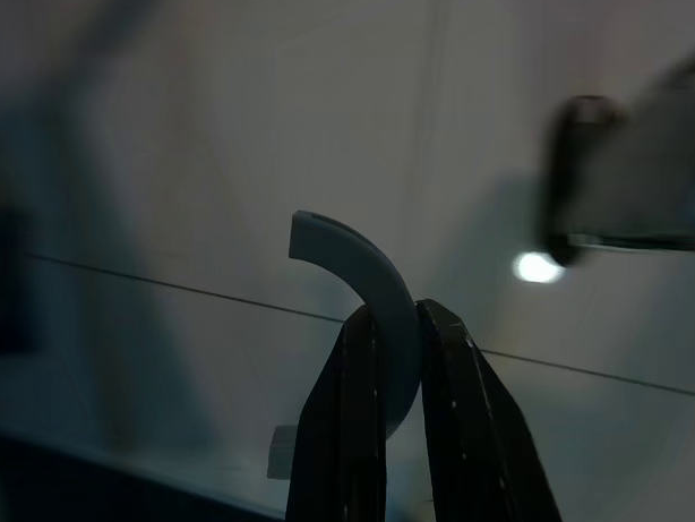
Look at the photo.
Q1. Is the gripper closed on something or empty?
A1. The gripper is closed on a curved grey piece.

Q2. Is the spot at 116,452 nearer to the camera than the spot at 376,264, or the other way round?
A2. The spot at 376,264

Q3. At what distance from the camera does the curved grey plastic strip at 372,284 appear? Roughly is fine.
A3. Roughly 10cm

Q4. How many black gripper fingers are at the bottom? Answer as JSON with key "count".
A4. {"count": 2}

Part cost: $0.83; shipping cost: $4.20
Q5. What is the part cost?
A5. The part cost is $0.83.

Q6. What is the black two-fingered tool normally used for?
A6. Gripping and holding objects

